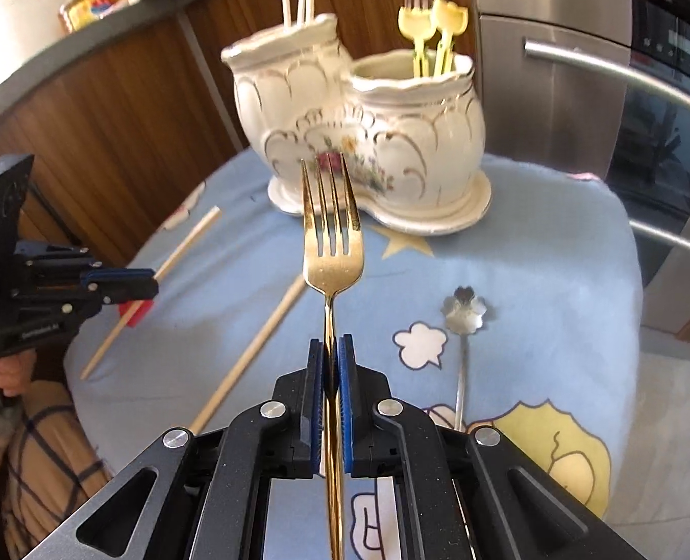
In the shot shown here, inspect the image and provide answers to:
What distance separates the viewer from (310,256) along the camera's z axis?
0.14 meters

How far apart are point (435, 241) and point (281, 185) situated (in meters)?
0.14

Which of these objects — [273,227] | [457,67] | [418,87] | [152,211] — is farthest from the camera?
[152,211]

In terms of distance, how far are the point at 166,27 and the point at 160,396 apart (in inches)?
22.27

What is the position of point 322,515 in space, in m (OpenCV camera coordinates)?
(-0.010, 0.118, 0.124)

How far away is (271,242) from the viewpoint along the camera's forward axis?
0.25 m

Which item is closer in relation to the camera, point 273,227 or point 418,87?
point 418,87

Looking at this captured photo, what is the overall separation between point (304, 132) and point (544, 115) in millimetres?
334

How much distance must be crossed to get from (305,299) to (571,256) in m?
0.19

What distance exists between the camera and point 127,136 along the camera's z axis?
1.214 ft

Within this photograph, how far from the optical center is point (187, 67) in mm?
416

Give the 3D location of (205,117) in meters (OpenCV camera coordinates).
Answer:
(-0.263, -0.308, 0.495)

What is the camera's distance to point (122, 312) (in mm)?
236

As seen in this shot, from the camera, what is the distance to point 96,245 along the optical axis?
374mm

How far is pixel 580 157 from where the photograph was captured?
32.0 centimetres

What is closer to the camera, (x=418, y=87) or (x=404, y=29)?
(x=418, y=87)

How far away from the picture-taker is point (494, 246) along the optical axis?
8.01 inches

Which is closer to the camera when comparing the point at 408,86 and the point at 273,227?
the point at 408,86

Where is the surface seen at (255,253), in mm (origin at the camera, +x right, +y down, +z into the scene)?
(-72, -21, 246)

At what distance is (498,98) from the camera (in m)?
0.32

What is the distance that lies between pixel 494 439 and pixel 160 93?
0.59 meters

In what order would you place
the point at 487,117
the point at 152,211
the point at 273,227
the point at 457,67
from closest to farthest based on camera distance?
the point at 457,67 → the point at 273,227 → the point at 487,117 → the point at 152,211

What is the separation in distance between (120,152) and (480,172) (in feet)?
1.62
